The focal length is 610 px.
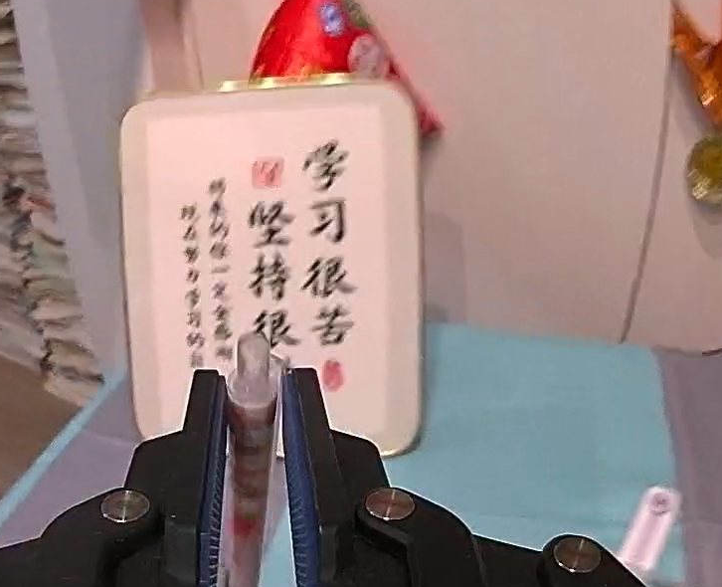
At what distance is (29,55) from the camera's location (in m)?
0.667

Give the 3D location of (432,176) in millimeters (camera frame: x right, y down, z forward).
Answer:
(78, -123, 645)

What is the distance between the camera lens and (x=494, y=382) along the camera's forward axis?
461mm

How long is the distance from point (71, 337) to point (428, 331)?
84.6cm

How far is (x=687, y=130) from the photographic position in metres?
0.525

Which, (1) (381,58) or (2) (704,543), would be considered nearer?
(2) (704,543)

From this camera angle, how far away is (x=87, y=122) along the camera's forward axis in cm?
69.3

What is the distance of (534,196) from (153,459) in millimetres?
584

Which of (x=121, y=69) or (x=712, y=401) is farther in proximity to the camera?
(x=121, y=69)

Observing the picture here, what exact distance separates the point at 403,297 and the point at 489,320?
1.175 feet

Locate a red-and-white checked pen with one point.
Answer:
[248, 465]

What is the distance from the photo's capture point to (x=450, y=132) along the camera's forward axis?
612 millimetres

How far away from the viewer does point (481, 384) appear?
1.505 ft

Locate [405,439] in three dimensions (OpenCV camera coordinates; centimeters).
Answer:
(3.1, 9.6, 39.6)

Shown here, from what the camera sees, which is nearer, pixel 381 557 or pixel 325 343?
pixel 381 557

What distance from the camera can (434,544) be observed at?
0.249ft

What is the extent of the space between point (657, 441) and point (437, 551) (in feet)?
1.279

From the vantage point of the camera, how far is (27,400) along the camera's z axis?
1144mm
